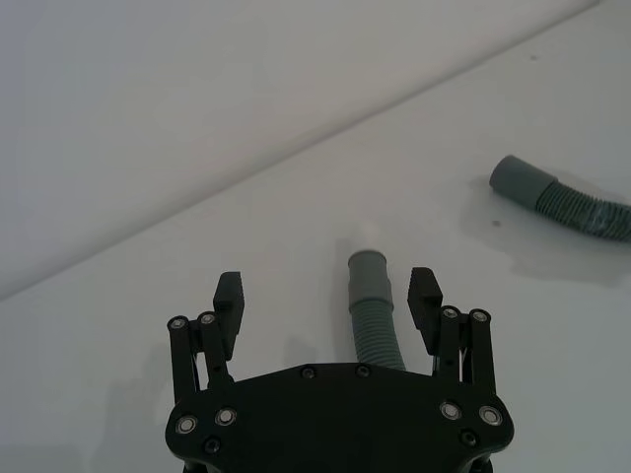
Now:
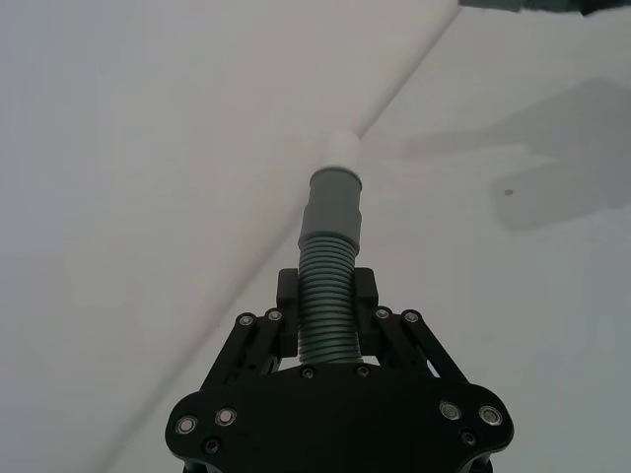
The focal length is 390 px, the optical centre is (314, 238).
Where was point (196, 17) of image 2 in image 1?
out of view
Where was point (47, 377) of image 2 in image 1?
out of view
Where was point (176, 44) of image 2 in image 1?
out of view
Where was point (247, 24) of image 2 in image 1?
out of view
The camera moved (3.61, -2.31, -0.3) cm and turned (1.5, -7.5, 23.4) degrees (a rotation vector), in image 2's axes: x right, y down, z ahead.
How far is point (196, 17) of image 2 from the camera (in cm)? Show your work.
Same point in image 1: out of view, so can't triangulate
Depth ≈ 31.2 cm
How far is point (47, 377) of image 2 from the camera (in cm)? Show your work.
Same point in image 1: out of view, so can't triangulate
Depth ≈ 32.2 cm
